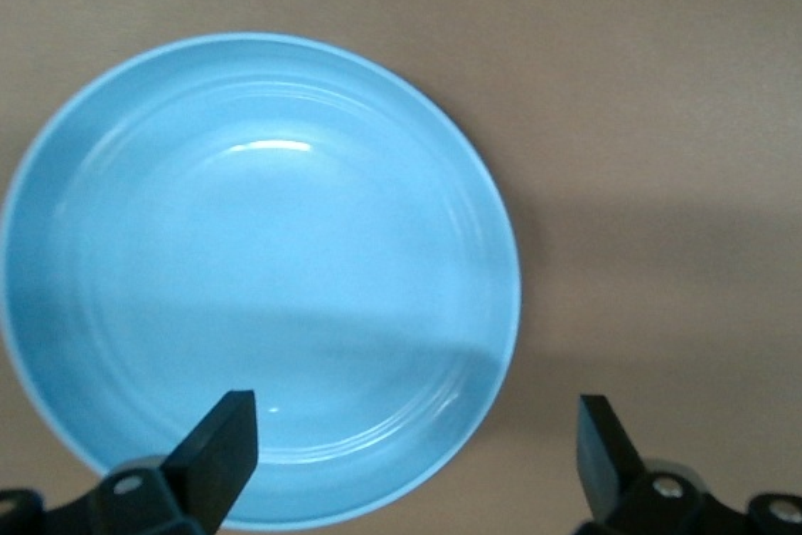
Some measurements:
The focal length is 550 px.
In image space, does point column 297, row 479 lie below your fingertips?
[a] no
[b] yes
b
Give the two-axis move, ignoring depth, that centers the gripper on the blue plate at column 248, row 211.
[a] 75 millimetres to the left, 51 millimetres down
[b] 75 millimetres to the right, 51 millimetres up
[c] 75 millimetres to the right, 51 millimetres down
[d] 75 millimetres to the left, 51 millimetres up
d
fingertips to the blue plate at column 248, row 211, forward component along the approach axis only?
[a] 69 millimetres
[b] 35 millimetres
a
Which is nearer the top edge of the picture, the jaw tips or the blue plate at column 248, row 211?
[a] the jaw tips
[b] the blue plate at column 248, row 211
b
